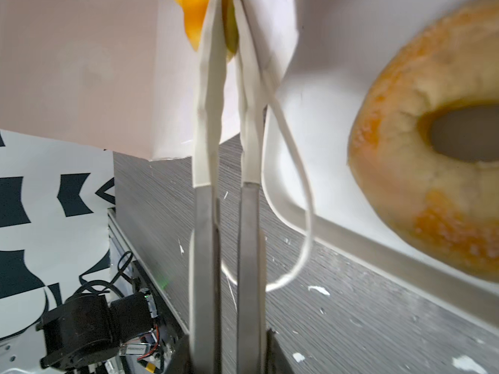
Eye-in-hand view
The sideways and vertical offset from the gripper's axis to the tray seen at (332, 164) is 6.4 centimeters right and 4.0 centimeters up.
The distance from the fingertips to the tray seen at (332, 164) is 11.0 centimeters.
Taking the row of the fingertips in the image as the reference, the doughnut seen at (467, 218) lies above it.
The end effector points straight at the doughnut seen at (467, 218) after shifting 7.6 centimeters right and 4.9 centimeters up.
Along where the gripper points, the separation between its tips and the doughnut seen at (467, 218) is 0.5 centimeters.
